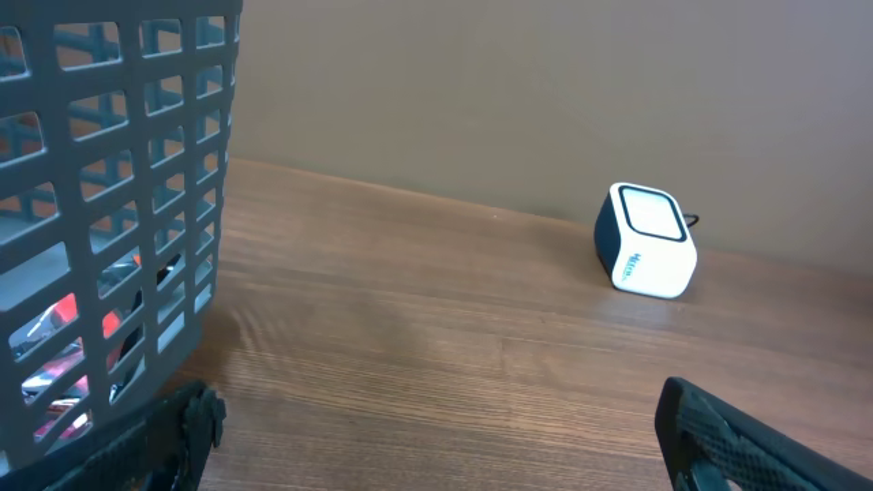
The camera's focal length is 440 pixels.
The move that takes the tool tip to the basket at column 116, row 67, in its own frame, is 4.4 inches to the left, 2.4 inches up and 3.7 inches forward.
